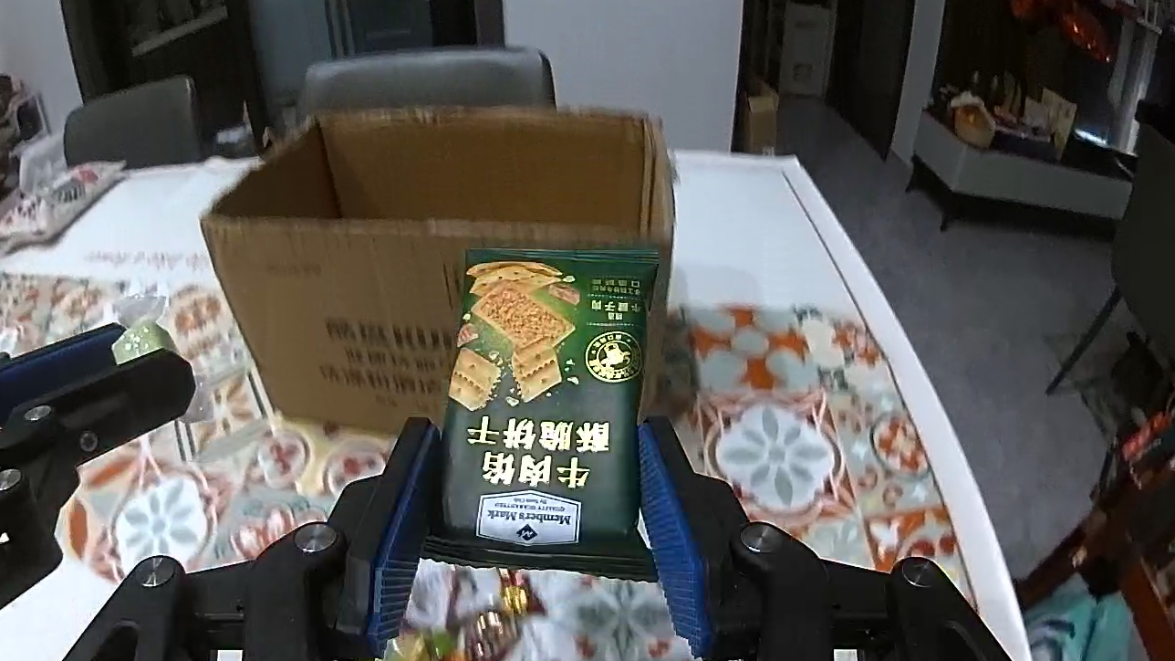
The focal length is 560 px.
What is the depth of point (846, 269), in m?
0.445
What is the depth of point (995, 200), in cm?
182.9
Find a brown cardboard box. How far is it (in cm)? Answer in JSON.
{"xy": [337, 249], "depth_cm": 23.9}
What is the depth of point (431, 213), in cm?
39.1
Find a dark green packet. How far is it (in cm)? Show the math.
Position in the image: (540, 451)
Edges: (446, 412), (637, 414)
Size in the image = √((637 − 446)² + (414 − 412)²) = 191 px
Real size ≈ 4.0 cm
Distance from the camera = focal length × real size / size in the image = 560 × 4.0 / 191 = 11.7 cm
